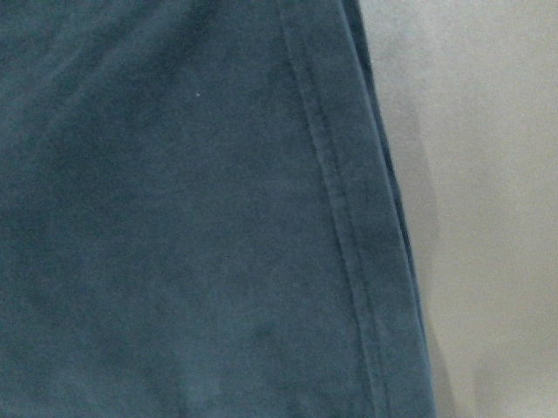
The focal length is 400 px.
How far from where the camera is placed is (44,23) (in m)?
0.153

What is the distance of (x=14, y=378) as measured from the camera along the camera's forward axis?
0.161 m

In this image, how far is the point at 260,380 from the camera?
15.1 cm

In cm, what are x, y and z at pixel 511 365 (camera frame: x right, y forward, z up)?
(8.3, 14.5, -5.7)

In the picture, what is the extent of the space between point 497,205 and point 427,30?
6.7 cm

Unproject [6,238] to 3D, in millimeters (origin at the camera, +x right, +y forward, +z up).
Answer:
(-107, 158, -12)

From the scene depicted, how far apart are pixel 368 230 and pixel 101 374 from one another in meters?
0.118

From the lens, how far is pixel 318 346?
0.485 feet

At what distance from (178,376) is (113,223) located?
64 millimetres

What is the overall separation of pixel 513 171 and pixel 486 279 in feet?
0.128

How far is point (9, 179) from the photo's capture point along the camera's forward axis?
0.157 m

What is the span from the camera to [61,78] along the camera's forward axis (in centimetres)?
15.3

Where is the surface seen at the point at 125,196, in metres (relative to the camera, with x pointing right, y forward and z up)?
(-0.059, 0.154, 0.004)

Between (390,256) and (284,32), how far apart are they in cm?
8.6

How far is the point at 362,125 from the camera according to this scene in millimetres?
137

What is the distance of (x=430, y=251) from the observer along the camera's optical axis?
0.147 metres

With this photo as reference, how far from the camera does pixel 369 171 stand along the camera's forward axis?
0.139m

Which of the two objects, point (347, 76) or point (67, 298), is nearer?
point (347, 76)
